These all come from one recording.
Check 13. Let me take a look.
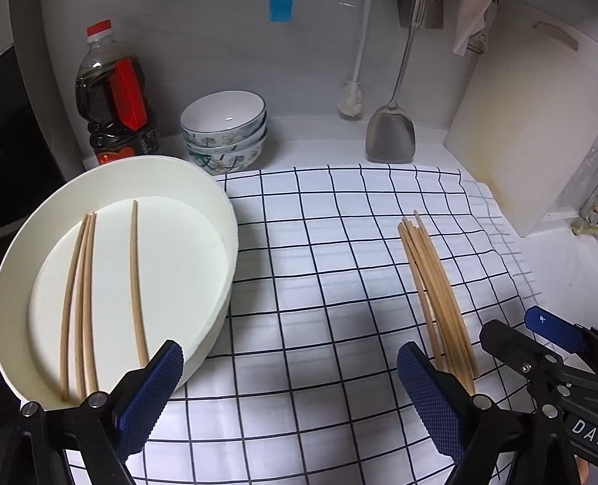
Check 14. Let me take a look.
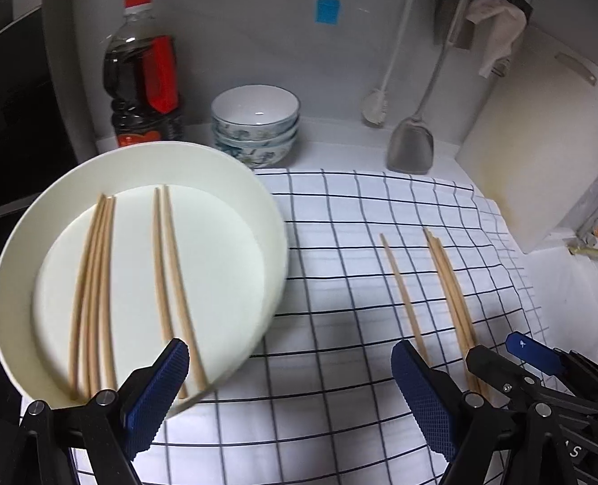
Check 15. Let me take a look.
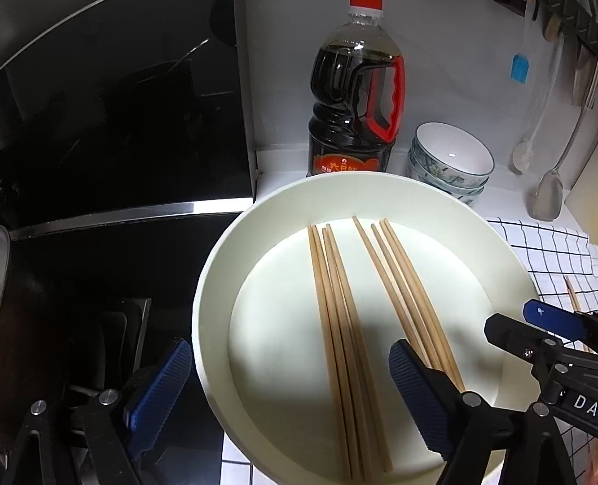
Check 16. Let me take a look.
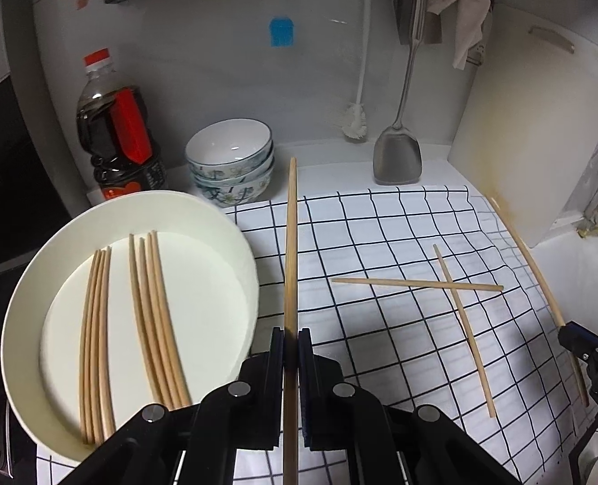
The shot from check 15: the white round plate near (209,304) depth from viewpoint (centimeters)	18
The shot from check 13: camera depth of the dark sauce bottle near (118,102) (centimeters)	25
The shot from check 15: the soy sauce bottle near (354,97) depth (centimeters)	24
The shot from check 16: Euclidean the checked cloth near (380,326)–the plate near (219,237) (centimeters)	19
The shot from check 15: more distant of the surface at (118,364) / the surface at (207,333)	surface at (118,364)
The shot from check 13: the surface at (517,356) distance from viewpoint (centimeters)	10
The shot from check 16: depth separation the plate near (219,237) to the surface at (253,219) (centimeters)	7
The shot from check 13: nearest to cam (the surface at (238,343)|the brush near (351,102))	surface at (238,343)
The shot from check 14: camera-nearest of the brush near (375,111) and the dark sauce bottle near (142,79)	dark sauce bottle
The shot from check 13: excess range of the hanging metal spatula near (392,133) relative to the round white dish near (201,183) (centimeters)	12
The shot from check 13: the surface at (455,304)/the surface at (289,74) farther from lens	surface at (289,74)
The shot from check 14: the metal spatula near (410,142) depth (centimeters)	39
